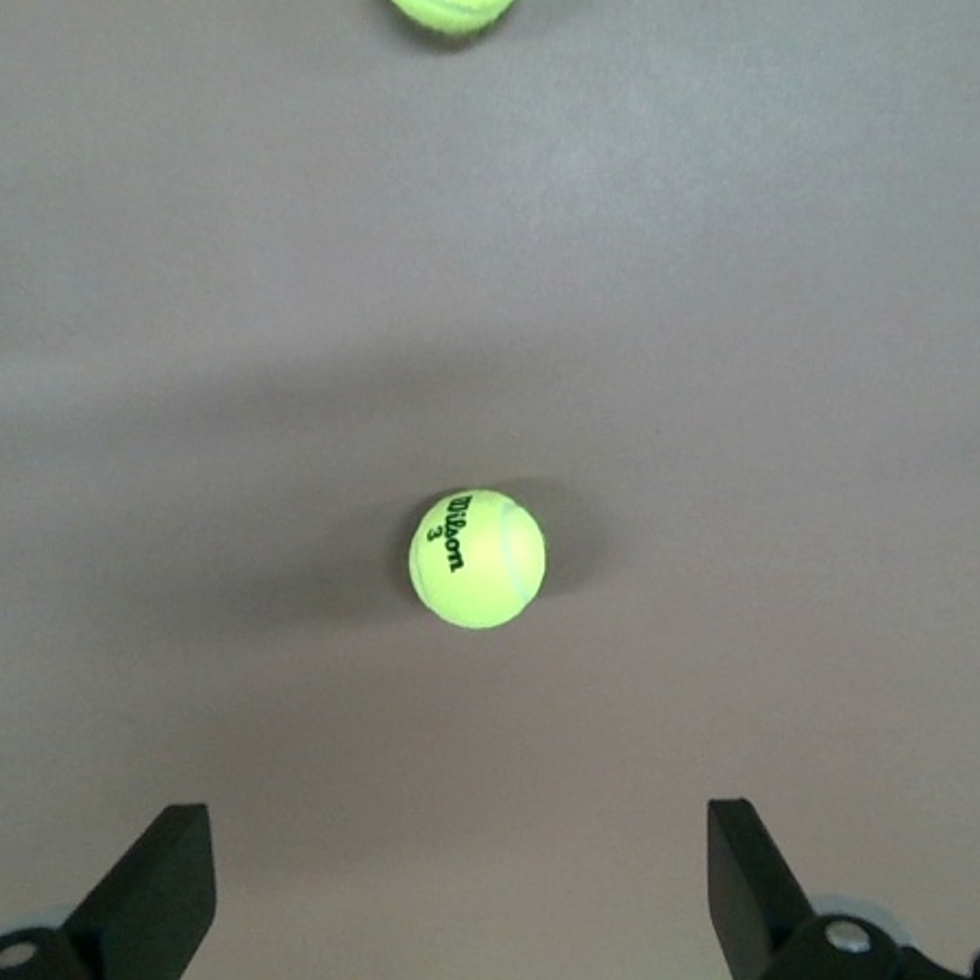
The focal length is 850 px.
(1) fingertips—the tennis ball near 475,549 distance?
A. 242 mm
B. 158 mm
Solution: A. 242 mm
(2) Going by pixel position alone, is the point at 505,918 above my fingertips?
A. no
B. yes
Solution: A. no
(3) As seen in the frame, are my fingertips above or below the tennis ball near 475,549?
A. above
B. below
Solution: B. below
